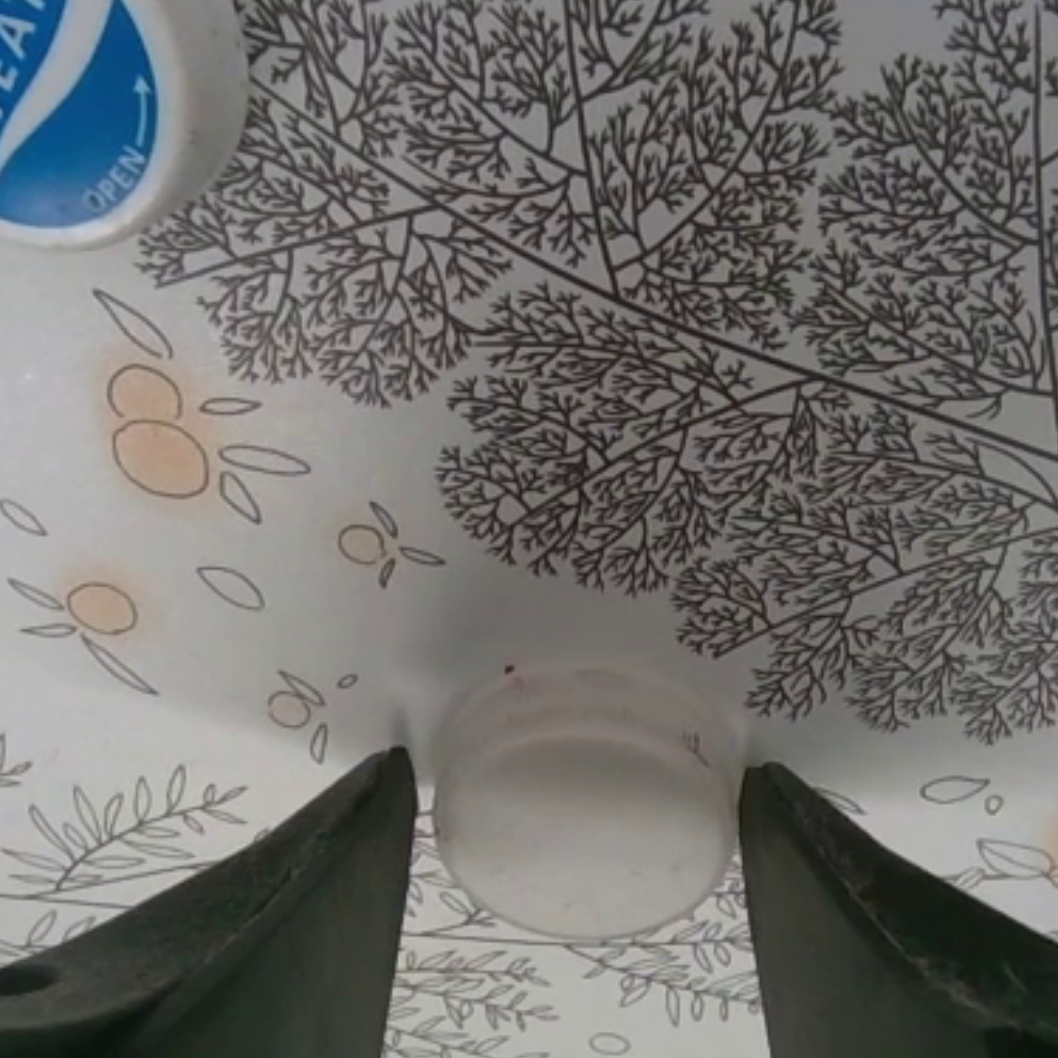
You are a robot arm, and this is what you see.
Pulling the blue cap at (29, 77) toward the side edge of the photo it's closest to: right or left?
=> left
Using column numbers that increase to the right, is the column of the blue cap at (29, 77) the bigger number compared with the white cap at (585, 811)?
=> no
